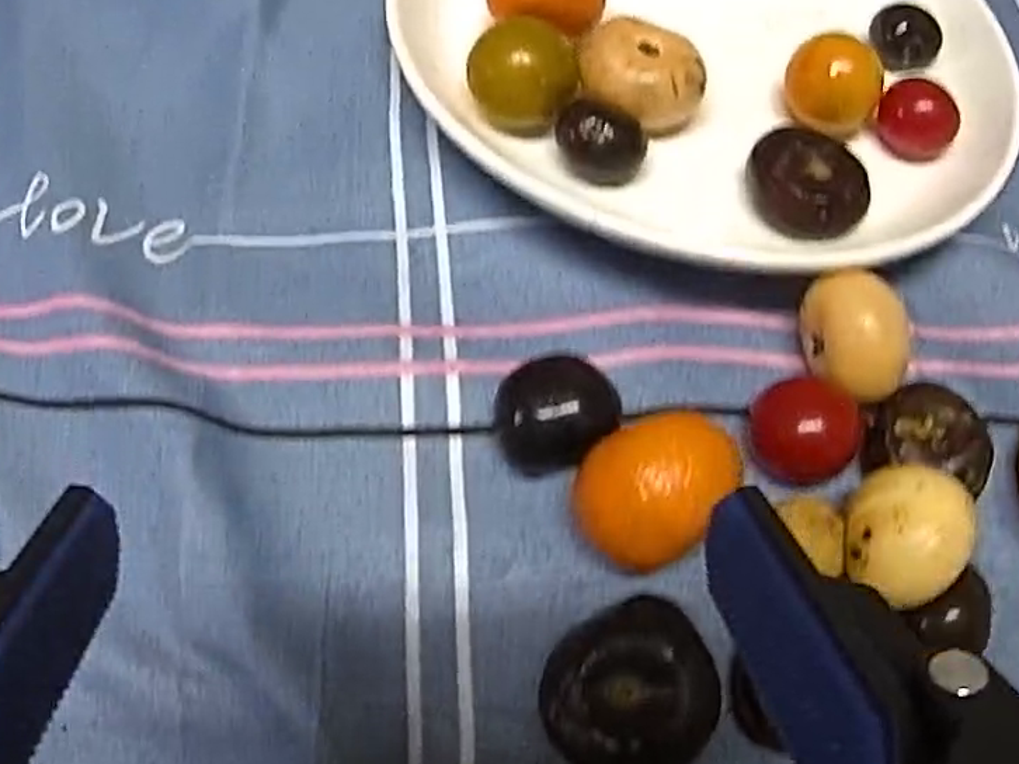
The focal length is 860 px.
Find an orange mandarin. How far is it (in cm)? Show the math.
Location: (656, 488)
Edge pixels: (592, 548), (717, 422)
Apparent span = √((717 - 592)² + (548 - 422)²) = 177 px
True span ≈ 4.4 cm
Depth = focal length × true span / apparent span = 860 × 4.4 / 177 = 21.4 cm
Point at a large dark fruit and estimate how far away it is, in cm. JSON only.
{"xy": [630, 687], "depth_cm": 18.3}
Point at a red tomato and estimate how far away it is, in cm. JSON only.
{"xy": [806, 427], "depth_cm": 21.6}
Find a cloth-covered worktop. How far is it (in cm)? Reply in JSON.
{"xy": [129, 438], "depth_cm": 24.5}
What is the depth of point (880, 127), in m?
0.28
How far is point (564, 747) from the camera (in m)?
0.18
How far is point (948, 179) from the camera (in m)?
0.27
